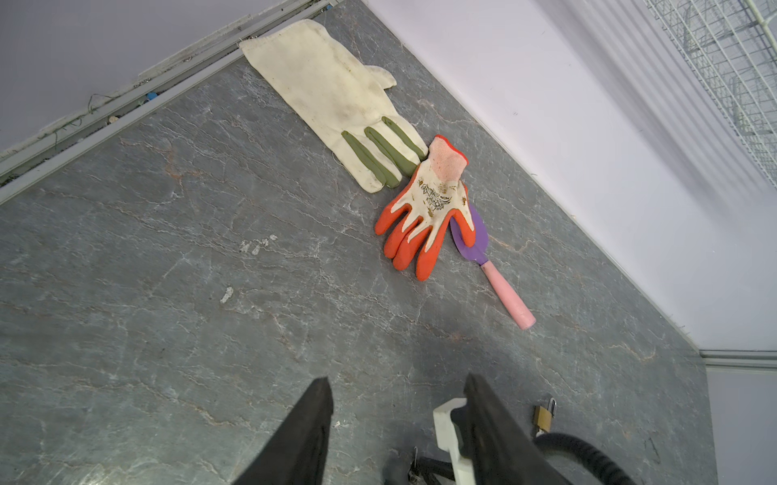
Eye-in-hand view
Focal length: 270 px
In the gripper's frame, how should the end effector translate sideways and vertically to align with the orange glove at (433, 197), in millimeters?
62 millimeters right, then 40 millimeters down
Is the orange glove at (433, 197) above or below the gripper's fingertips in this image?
above
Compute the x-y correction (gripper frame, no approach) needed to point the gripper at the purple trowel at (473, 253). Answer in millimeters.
126 millimeters right, then 117 millimeters down
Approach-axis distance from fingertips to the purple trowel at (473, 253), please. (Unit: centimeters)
~30.0 centimeters
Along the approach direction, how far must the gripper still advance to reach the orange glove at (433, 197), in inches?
~12.5 inches
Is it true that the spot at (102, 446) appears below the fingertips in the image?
yes
